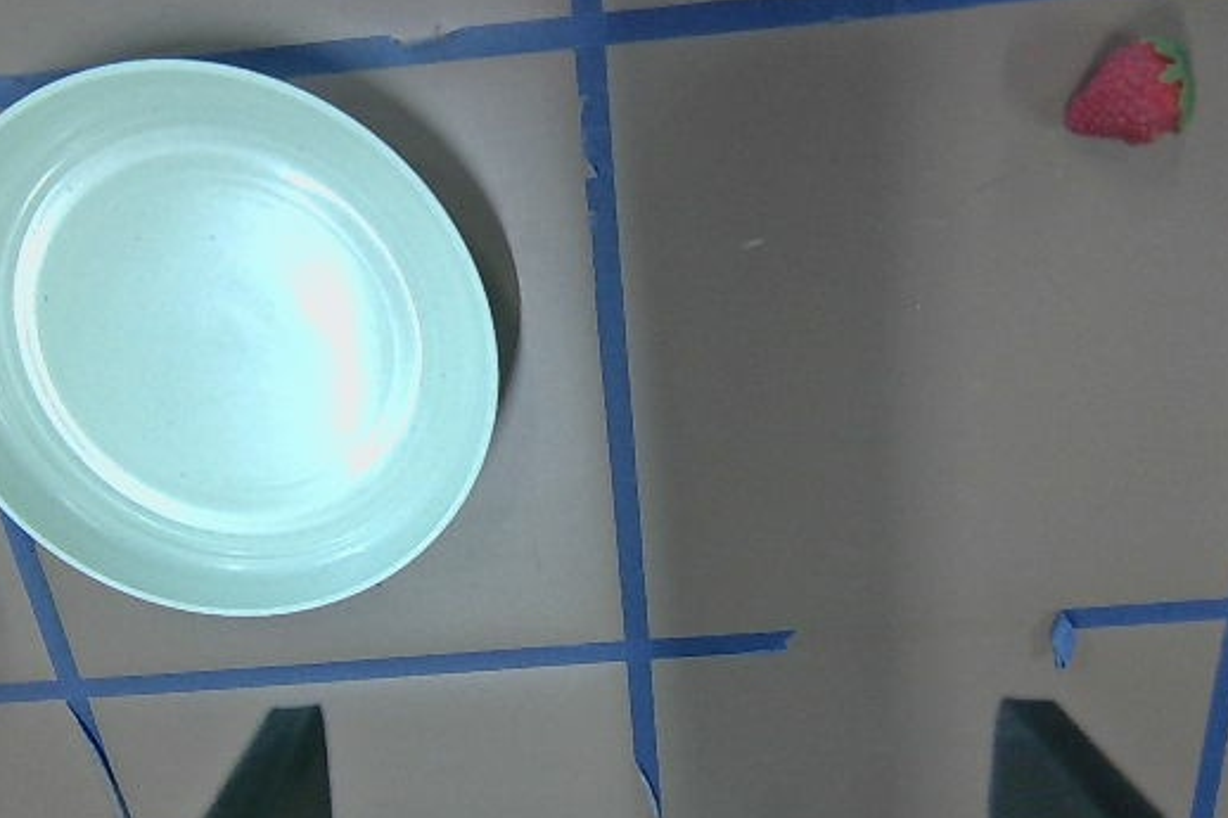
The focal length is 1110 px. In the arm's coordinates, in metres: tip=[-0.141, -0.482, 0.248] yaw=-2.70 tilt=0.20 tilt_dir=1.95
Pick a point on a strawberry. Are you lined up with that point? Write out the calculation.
Strawberry: at (1136, 96)
Where the gripper would land: (633, 289)
Offset right in the picture ≈ 0.150 m
Offset up in the picture ≈ 0.064 m
Picture right, in the arm's axes = (cos(yaw), sin(yaw)) = (cos(-2.70), sin(-2.70)) = (-0.904, -0.427)
Picture up, in the arm's axes = (-sin(yaw), cos(yaw)) = (0.427, -0.904)
Move = offset right · picture right + offset up · picture up = 0.150 · (-0.904, -0.427) + 0.064 · (0.427, -0.904) = (-0.108, -0.122) m
New position = tip + move = (-0.141, -0.482) + (-0.108, -0.122) = (-0.249, -0.604) m
Distance to move = √((-0.108)² + (-0.122)²) = 0.163 m
Lined up (within 0.02 m)? 0.163 ≥ 0.02, so no
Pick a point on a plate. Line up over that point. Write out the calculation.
Plate: at (209, 342)
Where the gripper would land: (633, 289)
Offset right in the picture ≈ -0.149 m
Offset up in the picture ≈ -0.015 m
Picture right, in the arm's axes = (cos(yaw), sin(yaw)) = (cos(-2.70), sin(-2.70)) = (-0.904, -0.427)
Picture up, in the arm's axes = (-sin(yaw), cos(yaw)) = (0.427, -0.904)
Move = offset right · picture right + offset up · picture up = -0.149 · (-0.904, -0.427) + (-0.015) · (0.427, -0.904) = (0.128, 0.077) m
New position = tip + move = (-0.141, -0.482) + (0.128, 0.077) = (-0.013, -0.405) m
Distance to move = √(0.128² + 0.077²) = 0.149 m
Lined up already (within 0.02 m)? 0.149 ≥ 0.02, so no
